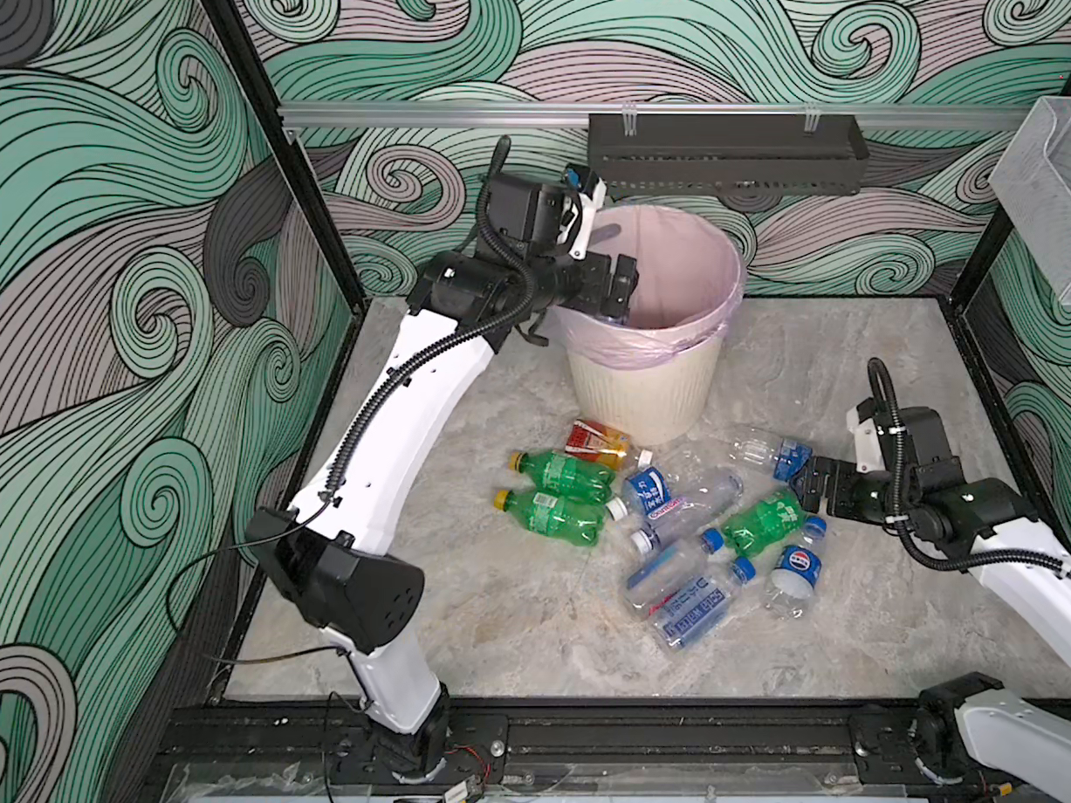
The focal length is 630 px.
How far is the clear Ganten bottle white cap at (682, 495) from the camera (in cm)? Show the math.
Real size ≈ 17.9 cm
Edge pixels: (621, 495), (742, 495)
Apparent size = 742 - 621 = 121 px
Depth = focal length * real size / apparent size = 630 * 17.9 / 121 = 93.2 cm
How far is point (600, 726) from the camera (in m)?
0.777
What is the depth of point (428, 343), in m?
0.485
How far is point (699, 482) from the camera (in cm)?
94.0
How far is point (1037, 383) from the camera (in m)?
1.054
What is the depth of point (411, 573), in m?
0.495
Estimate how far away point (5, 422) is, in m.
0.573
